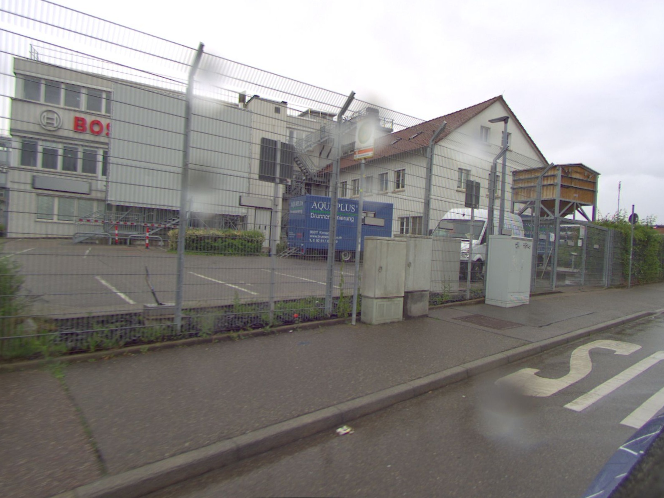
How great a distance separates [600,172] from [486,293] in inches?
587

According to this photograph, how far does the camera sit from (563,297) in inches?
446

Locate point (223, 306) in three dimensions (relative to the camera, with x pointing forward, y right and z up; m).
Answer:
(5.99, -1.62, -0.81)

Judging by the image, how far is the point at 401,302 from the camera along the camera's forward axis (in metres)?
7.21

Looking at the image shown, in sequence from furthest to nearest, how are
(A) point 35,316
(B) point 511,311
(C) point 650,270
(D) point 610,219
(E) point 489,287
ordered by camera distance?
(C) point 650,270 > (D) point 610,219 > (E) point 489,287 > (B) point 511,311 > (A) point 35,316

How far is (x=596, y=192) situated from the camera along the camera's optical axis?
68.2 feet

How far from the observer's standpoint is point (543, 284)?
1197 cm

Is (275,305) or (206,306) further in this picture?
(275,305)

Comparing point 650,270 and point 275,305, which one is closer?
point 275,305

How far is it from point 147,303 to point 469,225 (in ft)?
22.4

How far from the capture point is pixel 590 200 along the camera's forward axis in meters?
20.5

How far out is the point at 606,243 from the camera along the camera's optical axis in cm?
1551

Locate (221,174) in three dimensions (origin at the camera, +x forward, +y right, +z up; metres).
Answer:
(5.22, -1.43, 0.93)

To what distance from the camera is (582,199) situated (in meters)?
20.2

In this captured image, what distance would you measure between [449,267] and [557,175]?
41.8 ft

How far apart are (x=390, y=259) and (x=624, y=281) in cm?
1444

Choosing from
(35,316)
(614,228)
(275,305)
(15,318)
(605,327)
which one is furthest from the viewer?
(614,228)

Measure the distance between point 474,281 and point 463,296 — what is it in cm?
44

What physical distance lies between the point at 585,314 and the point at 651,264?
13671mm

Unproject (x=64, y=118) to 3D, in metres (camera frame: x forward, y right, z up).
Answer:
(4.09, -2.80, 1.31)

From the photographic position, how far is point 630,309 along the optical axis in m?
10.1

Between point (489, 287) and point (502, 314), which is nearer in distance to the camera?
point (502, 314)

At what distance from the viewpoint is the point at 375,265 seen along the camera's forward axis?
682 cm
